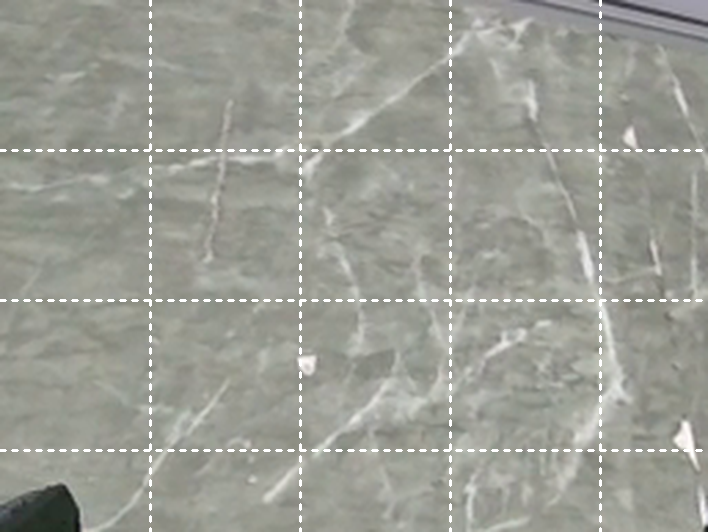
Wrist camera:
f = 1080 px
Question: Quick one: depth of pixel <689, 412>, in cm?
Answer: 49.2

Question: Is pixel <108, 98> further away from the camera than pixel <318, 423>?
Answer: yes

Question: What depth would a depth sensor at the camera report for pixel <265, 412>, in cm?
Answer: 44.5

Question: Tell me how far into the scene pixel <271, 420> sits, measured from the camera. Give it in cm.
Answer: 44.3

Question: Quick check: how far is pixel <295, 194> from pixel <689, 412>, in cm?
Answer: 21.3

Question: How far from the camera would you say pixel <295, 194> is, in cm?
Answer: 52.6

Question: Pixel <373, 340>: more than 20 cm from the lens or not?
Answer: yes

